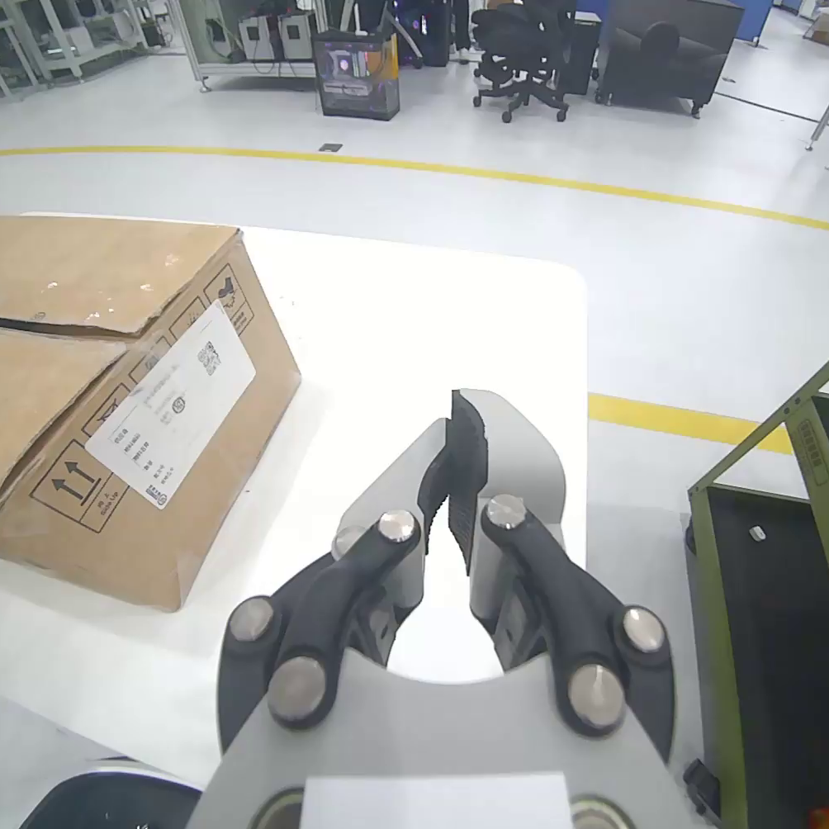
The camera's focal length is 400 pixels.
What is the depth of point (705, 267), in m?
1.617
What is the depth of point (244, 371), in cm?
30.2
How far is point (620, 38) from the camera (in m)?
2.410
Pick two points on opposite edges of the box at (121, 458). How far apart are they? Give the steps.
Actual size ~ 24.9 cm
Edges: (121, 220), (121, 597)
Size in the image = 597 - 220 = 377 px
